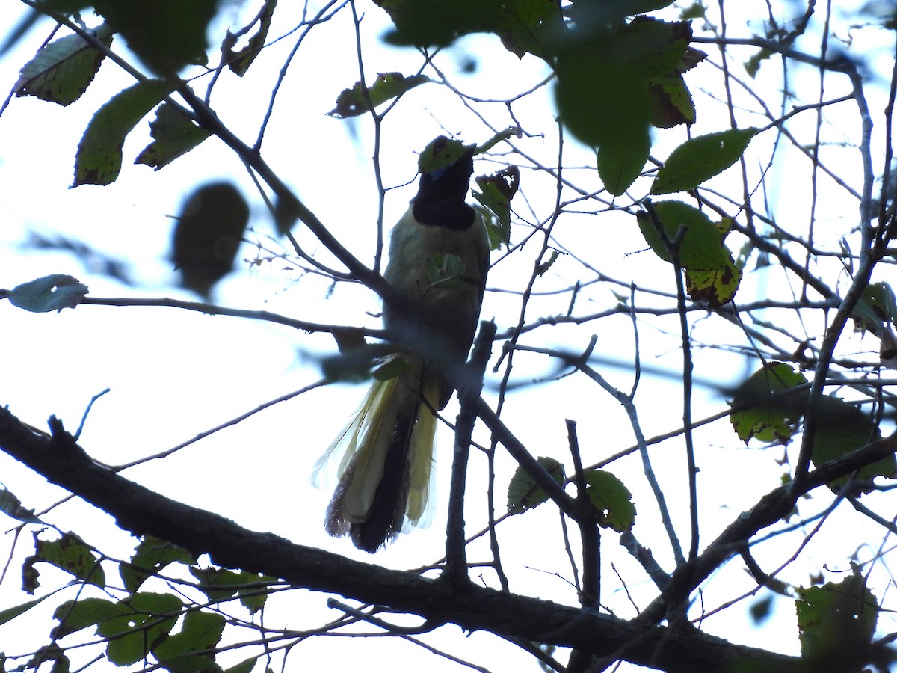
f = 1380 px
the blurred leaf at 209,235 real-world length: 6cm
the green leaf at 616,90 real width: 5cm
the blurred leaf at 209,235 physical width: 4cm
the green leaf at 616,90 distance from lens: 66cm
